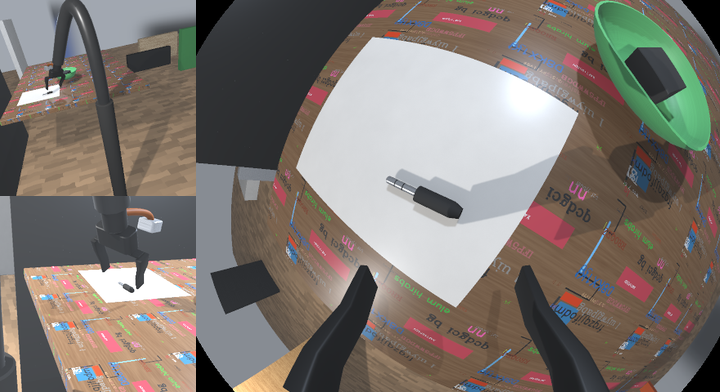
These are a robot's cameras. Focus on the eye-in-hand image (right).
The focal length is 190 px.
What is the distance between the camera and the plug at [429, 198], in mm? roughly 133 mm
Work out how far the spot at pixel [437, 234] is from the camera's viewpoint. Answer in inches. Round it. roughly 6 in
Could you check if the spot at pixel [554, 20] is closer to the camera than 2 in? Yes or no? no
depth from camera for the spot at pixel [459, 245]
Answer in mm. roughly 143 mm
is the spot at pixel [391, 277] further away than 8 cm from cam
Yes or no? yes
